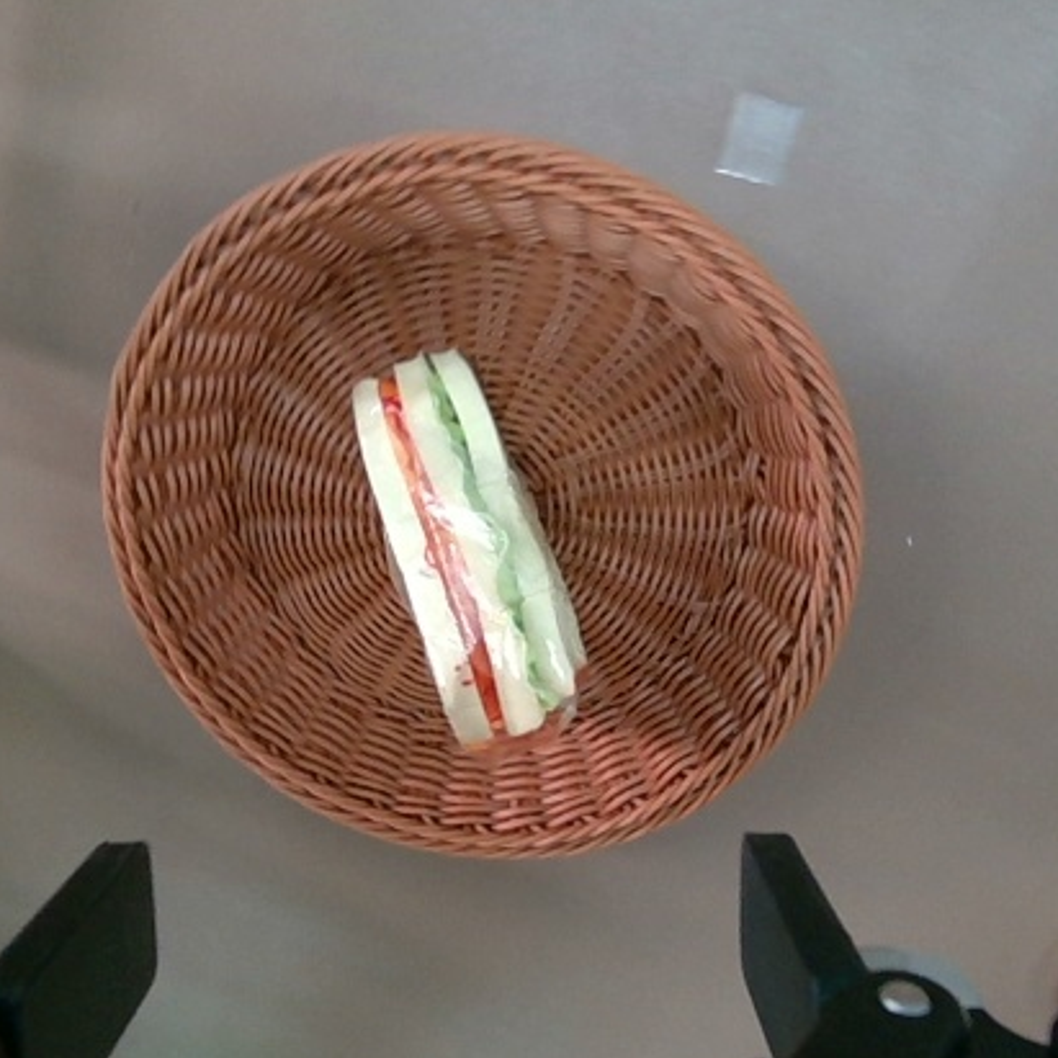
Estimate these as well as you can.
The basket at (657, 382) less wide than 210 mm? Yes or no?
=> No
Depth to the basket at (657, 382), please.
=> It's about 15.8 in away.
